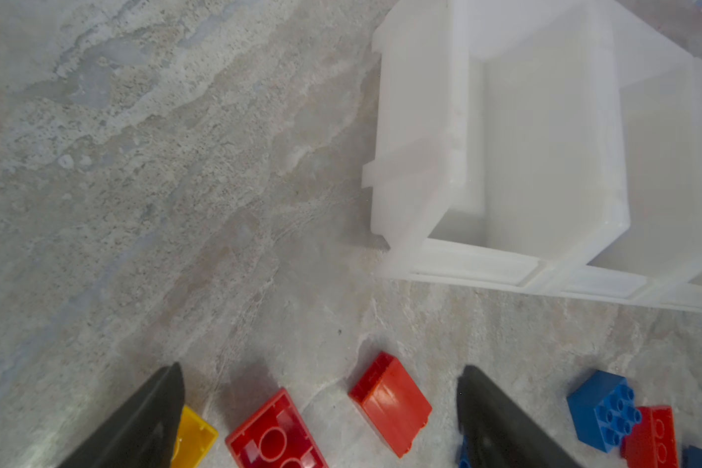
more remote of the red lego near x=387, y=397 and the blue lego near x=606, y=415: blue lego
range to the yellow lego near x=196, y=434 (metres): 0.14
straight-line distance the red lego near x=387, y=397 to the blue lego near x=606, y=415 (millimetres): 185
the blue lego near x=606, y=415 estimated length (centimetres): 5
